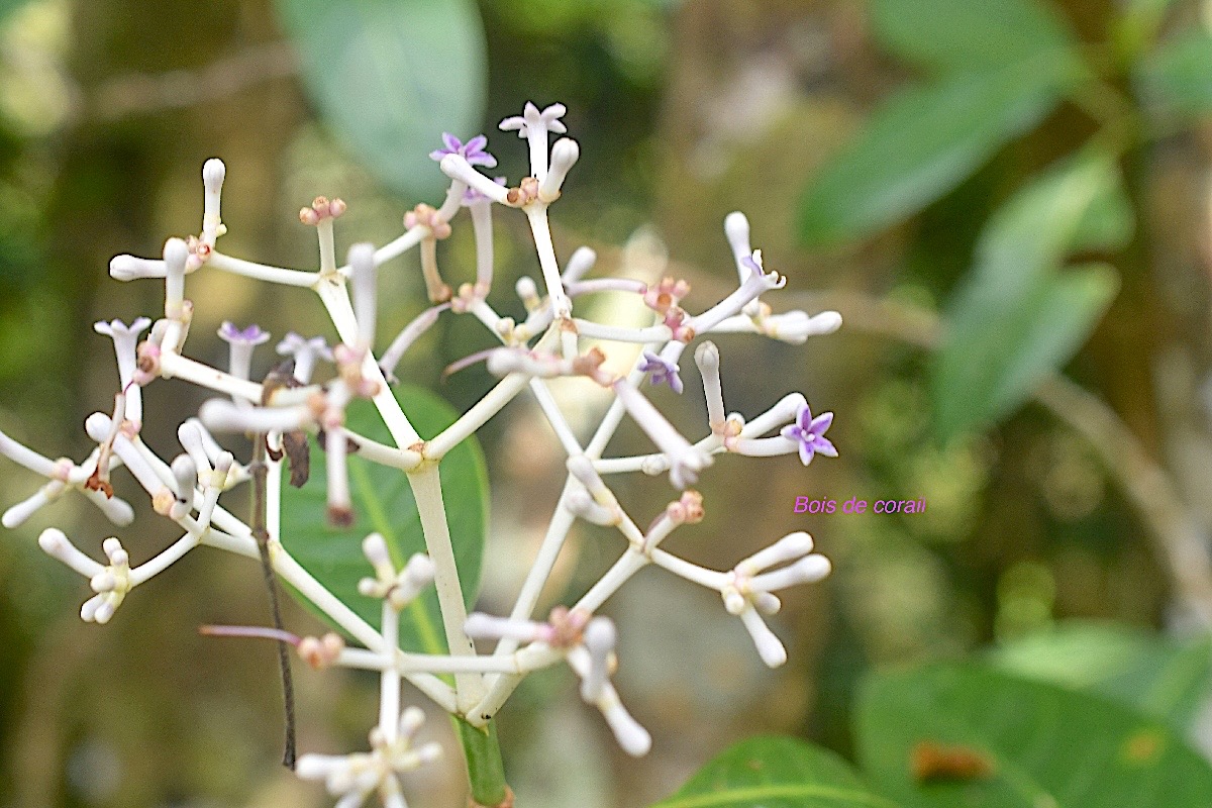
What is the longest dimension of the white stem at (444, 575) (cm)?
End to end, the white stem at (444, 575) spans about 2.9 centimeters.
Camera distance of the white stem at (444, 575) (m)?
The distance from the camera to the white stem at (444, 575) is 0.201 meters.
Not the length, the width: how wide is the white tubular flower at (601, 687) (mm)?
Side to side, the width of the white tubular flower at (601, 687) is about 3 millimeters.
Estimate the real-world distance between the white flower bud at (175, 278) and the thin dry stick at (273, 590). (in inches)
The distance from the white flower bud at (175, 278) to the thin dry stick at (273, 590) is 1.5 inches.
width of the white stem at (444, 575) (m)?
A gripper closing on the white stem at (444, 575) needs an opening of about 0.003 meters.
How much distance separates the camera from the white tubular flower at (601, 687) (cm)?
From the viewpoint of this photo, the white tubular flower at (601, 687) is 17.6 centimeters away.
